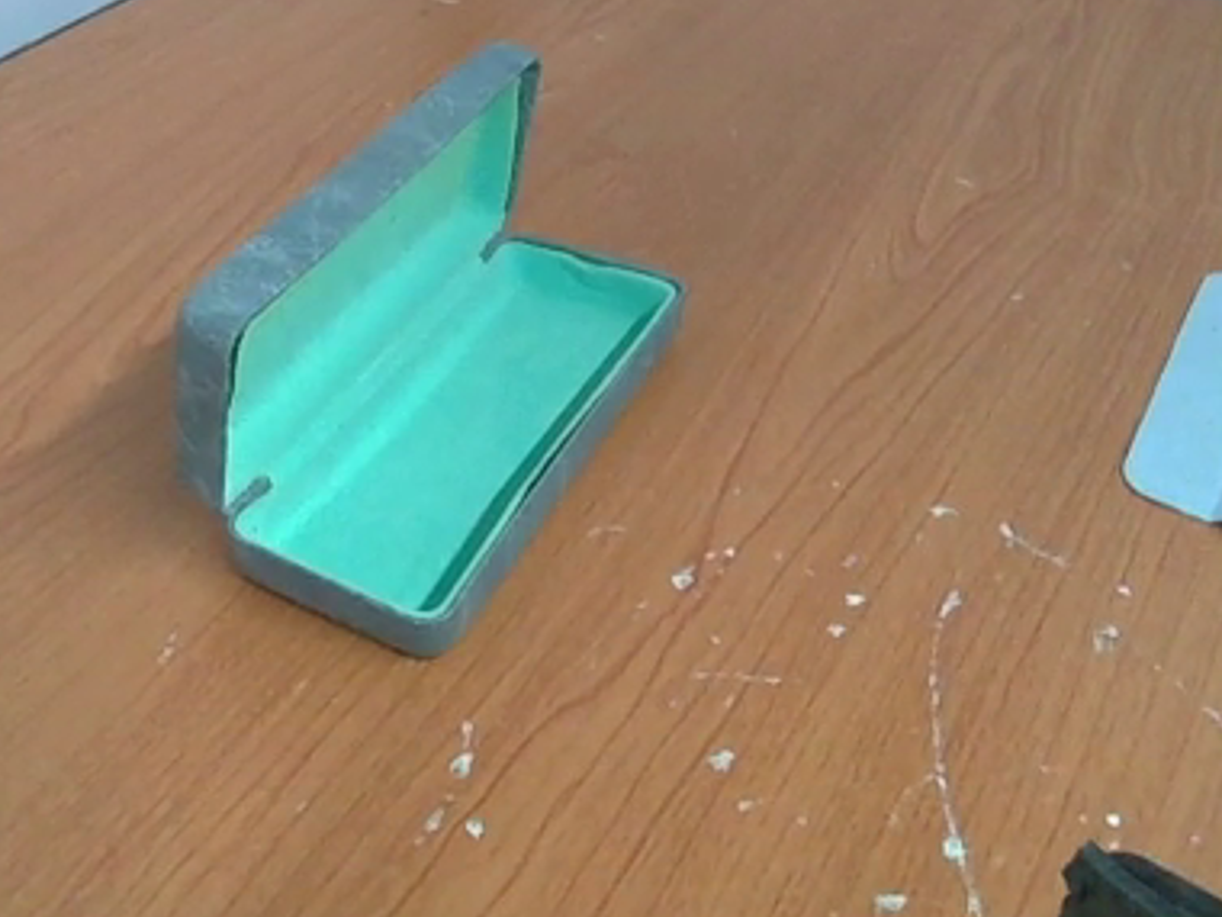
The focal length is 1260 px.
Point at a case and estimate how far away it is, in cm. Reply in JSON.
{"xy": [400, 371], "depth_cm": 37.5}
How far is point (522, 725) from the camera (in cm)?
29.6
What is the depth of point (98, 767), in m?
0.288
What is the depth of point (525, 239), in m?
0.417
